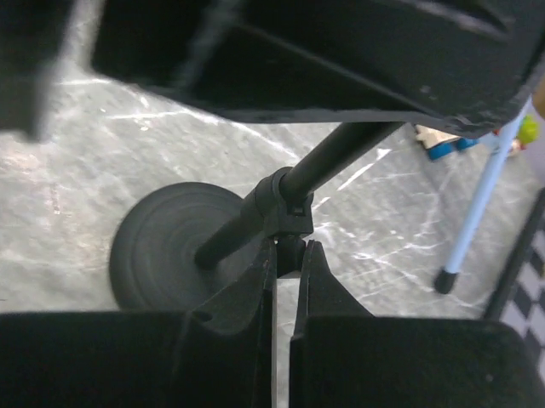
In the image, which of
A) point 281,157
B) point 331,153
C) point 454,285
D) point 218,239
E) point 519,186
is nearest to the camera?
point 331,153

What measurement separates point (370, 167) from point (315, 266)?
294mm

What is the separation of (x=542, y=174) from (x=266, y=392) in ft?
2.137

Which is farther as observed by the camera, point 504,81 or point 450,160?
point 450,160

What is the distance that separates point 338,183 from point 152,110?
177 millimetres

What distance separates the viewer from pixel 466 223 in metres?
0.333

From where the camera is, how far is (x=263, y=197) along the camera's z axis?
0.149 meters

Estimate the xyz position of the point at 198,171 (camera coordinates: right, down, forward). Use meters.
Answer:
(-0.056, -0.026, 0.295)

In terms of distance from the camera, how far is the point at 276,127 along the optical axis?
34.5 centimetres

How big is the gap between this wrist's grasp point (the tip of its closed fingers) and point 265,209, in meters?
0.020

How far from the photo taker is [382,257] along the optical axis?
35.2 cm

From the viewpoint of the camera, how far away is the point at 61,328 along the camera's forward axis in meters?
0.035

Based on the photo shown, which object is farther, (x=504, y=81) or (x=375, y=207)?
(x=375, y=207)

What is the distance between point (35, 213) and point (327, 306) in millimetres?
222

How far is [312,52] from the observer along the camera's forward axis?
56 mm

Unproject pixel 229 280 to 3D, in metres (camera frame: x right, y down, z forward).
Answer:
(-0.029, 0.054, 0.263)

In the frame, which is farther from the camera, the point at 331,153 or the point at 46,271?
the point at 46,271

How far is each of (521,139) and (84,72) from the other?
54.0 centimetres

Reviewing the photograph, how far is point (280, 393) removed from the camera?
0.080 m

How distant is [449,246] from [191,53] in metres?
0.419

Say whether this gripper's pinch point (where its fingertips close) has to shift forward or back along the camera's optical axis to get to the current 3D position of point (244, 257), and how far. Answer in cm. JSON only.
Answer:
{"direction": "forward", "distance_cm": 12.6}

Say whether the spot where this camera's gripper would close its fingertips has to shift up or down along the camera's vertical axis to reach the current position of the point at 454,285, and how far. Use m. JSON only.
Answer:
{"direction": "down", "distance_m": 0.065}

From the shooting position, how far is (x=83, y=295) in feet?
0.770

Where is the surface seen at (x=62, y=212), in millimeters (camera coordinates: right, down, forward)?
(-131, 5, 245)

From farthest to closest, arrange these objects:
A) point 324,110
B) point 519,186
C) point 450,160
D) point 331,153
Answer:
1. point 519,186
2. point 450,160
3. point 331,153
4. point 324,110

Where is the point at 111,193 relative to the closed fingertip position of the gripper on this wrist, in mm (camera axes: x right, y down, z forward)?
(-117, -25, 112)

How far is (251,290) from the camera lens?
0.303 ft
